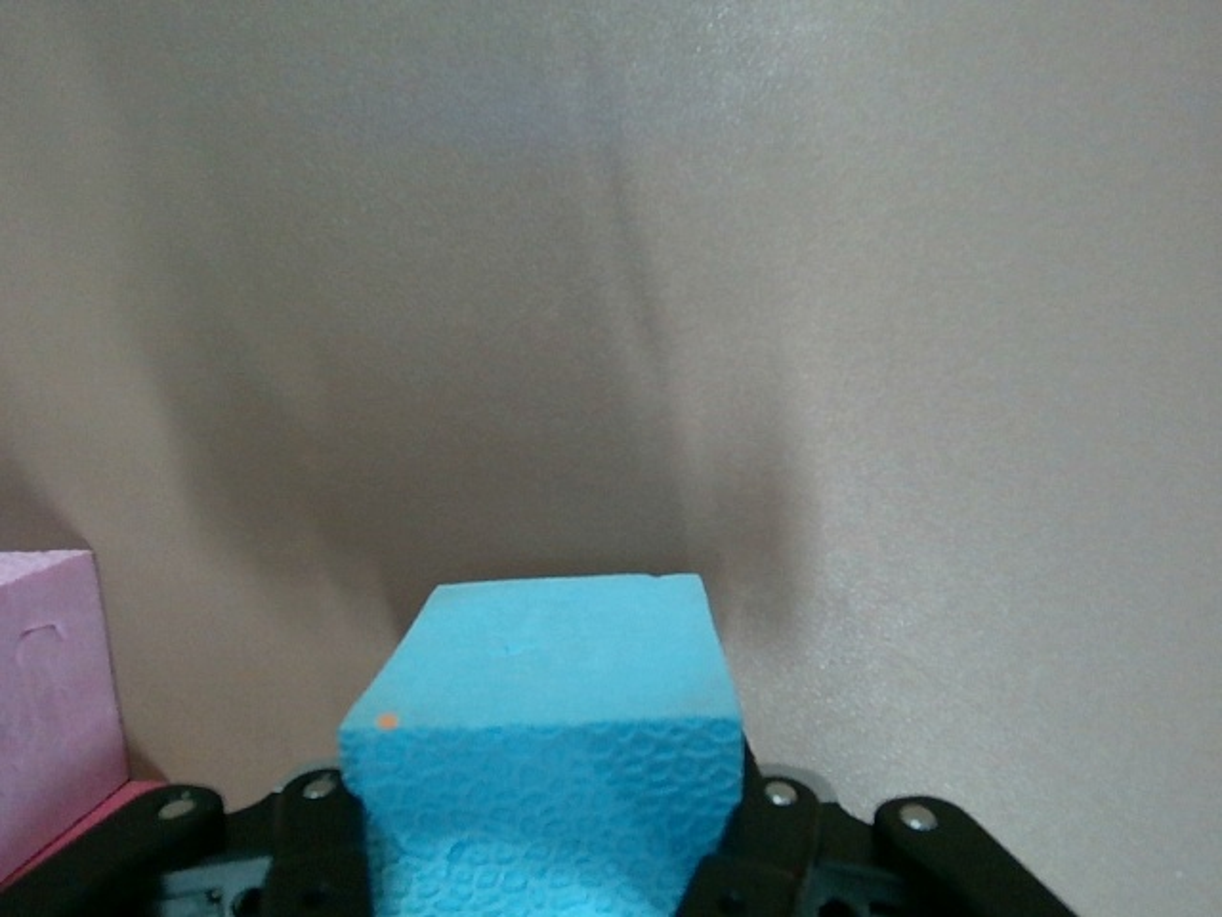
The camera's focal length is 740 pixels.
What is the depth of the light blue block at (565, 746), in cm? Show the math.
Physical size ≈ 5.7 cm
Edge pixels: (340, 746), (741, 746)
Size in pixels = 741 - 340 = 401 px
Distance from the camera = focal length · physical size / size in pixels = 740 · 5.7 / 401 = 10.5 cm
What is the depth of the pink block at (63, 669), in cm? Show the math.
Physical size ≈ 6.6 cm
Edge pixels: (63, 551), (63, 830)
Size in pixels = 830 - 551 = 279 px
Distance from the camera = focal length · physical size / size in pixels = 740 · 6.6 / 279 = 17.5 cm
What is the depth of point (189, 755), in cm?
19.0
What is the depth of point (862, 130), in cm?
15.0
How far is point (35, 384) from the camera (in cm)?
17.7
